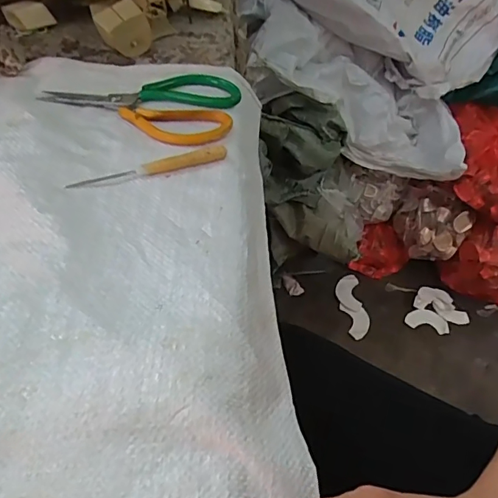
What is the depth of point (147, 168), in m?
0.40
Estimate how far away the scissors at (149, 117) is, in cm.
47.4
